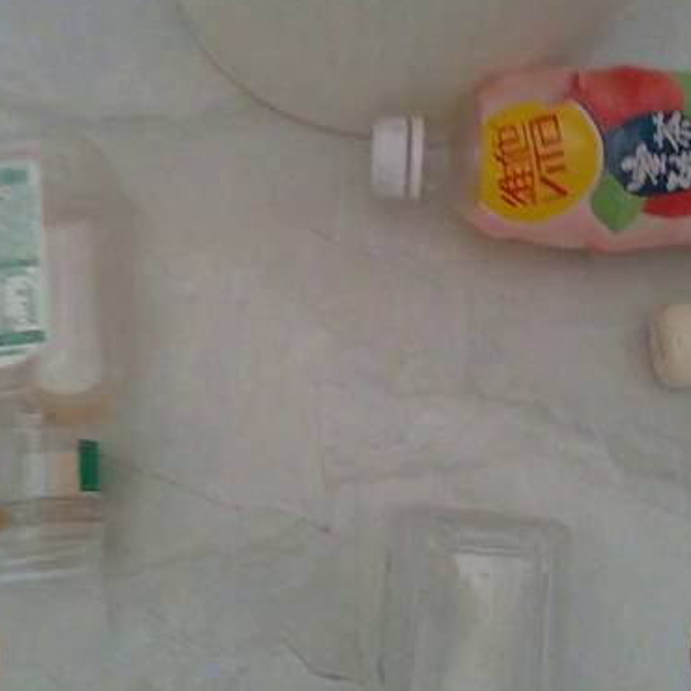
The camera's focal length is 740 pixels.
Which edge of the image, right or left, is the gripper closer to than the pink bottle seen at (676, 154) is?
left
If the camera were level and pointing due north, would the pink bottle seen at (676, 154) be toward the east or west?
east
